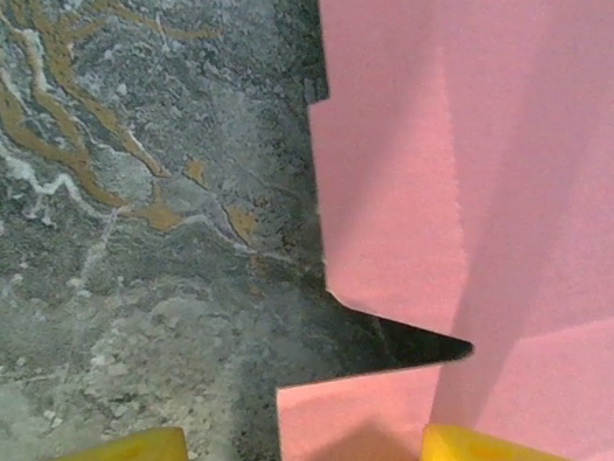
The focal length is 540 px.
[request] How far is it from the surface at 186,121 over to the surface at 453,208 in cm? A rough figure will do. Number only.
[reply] 5
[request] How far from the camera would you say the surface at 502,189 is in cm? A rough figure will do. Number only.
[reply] 11
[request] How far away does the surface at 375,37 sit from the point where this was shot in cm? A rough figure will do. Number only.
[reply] 10
